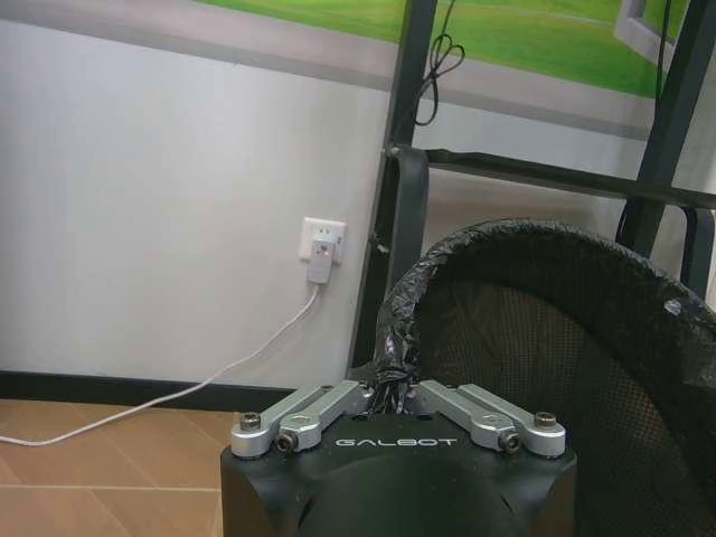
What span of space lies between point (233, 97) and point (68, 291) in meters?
0.481

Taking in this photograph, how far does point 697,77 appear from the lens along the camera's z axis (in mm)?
782

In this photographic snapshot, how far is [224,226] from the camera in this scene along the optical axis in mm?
842

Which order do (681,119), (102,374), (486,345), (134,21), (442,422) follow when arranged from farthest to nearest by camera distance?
(102,374) > (681,119) > (134,21) > (486,345) > (442,422)

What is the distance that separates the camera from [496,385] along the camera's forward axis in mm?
279

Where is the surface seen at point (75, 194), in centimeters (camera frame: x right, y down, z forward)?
(-51.6, -14.7, 78.7)

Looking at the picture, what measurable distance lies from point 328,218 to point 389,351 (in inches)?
27.80

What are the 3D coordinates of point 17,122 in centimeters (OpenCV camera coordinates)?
(-58.7, -26.1, 74.3)

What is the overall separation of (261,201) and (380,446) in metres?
0.765

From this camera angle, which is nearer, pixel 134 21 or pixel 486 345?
pixel 486 345

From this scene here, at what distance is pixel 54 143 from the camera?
76.0 cm

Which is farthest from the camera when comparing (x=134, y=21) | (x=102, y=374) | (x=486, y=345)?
(x=102, y=374)

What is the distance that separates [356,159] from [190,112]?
31.1 centimetres

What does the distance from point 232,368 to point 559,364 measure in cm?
76.2

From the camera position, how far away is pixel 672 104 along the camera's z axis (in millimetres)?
799

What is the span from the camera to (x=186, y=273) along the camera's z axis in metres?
0.854

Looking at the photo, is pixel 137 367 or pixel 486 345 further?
pixel 137 367

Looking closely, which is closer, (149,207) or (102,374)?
(149,207)

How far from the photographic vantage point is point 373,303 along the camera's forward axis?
2.542ft

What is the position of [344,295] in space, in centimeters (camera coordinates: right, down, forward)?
(-3.5, 4.3, 91.6)

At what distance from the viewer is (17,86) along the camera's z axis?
0.730 m

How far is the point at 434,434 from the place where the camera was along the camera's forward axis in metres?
0.134

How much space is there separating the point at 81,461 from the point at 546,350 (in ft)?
2.589
